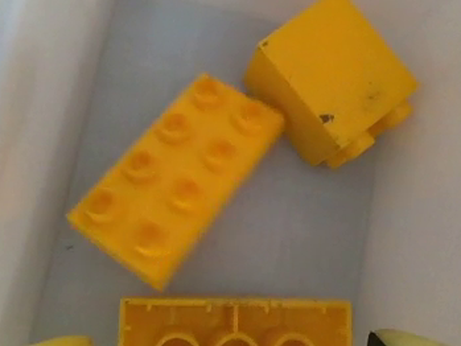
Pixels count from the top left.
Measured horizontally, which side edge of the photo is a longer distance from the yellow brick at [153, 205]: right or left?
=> right
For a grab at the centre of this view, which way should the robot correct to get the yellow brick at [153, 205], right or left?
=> left
